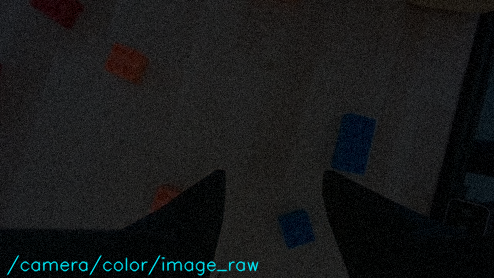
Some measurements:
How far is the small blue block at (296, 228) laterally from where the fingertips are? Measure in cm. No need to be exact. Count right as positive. 4
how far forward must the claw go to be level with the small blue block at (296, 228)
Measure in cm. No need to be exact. 13
